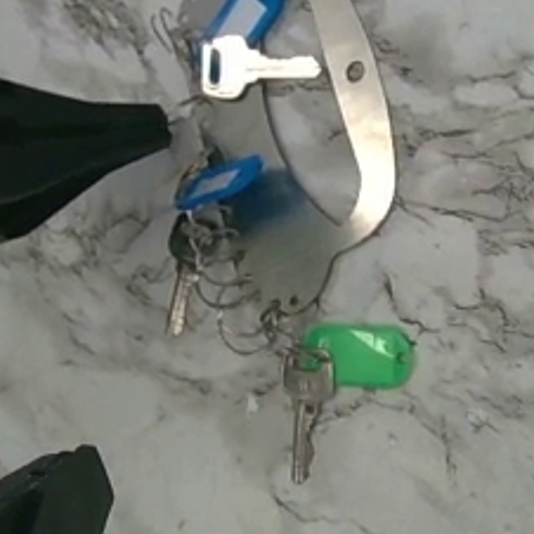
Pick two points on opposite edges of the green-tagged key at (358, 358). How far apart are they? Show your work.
Real size ≈ 2.2 cm
Opposite edges: (357, 385), (360, 326)
Size in the image = √((360 - 357)² + (385 - 326)²) = 59 px
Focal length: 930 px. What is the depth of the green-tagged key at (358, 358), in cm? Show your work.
Depth = focal length · real size / size in the image = 930 · 2.2 / 59 = 34.7 cm
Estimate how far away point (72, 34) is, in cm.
44.0
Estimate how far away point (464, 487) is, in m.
0.32
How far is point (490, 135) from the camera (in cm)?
31.4
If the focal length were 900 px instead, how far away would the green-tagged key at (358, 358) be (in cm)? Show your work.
Depth = focal length · real size / size in the image = 900 · 2.2 / 59 = 33.6 cm
